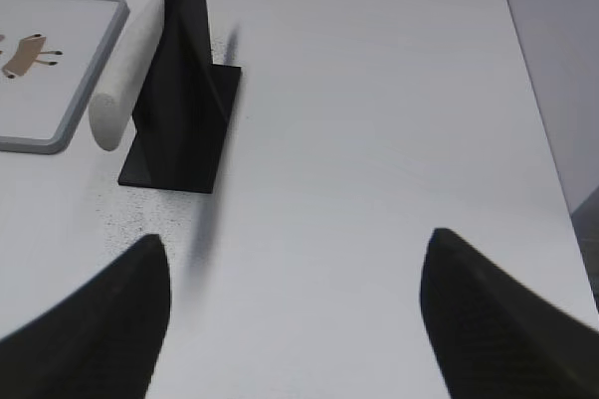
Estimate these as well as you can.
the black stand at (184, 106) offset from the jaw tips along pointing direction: 0.29 m
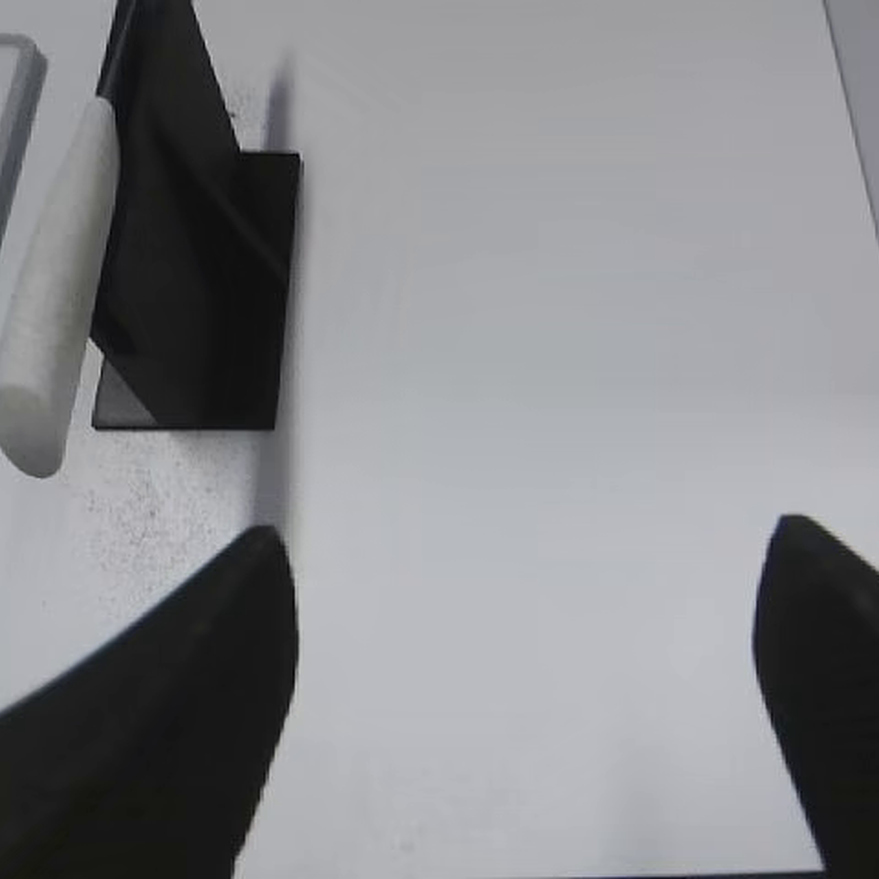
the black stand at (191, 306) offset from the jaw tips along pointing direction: 0.26 m
